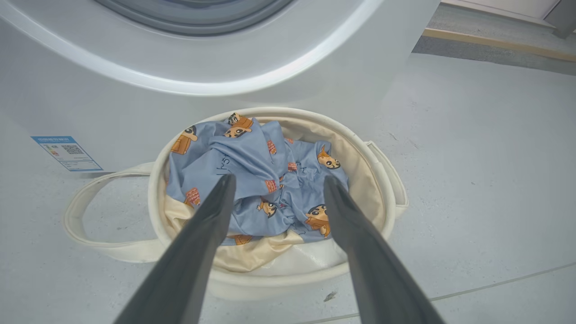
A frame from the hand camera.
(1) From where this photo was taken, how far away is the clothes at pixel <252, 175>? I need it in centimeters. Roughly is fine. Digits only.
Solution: 28
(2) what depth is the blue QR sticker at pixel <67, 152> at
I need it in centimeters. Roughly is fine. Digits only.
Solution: 40
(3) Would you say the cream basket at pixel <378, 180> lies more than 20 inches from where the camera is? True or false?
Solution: false
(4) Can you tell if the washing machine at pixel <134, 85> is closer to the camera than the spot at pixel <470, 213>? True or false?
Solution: true
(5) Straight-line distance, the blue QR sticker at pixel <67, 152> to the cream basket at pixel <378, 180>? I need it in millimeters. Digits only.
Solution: 547
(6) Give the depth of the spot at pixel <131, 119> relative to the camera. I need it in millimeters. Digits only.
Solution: 355
